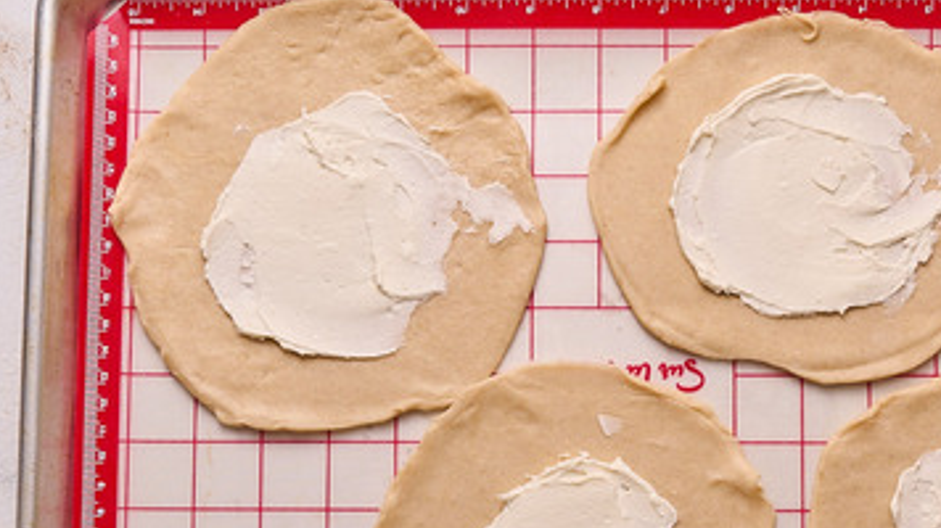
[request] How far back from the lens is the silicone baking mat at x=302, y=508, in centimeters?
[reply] 58 centimeters
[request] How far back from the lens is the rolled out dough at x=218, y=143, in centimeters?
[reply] 58 centimeters
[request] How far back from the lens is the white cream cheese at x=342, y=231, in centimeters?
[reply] 58 centimeters
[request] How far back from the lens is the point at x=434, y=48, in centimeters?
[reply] 58 centimeters
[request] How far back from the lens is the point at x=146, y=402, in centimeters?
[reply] 58 centimeters
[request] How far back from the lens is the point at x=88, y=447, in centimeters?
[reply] 58 centimeters
